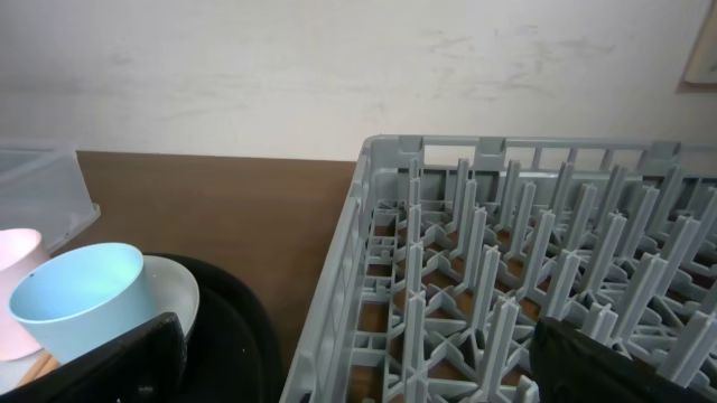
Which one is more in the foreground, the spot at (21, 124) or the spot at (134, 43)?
The spot at (134, 43) is the nearer one.

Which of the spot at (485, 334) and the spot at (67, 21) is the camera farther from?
The spot at (67, 21) is deeper.

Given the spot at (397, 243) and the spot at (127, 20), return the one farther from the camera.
Farther: the spot at (127, 20)

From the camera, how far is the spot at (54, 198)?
Depth: 42 cm.

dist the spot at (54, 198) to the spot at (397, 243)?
That's roughly 40 cm.

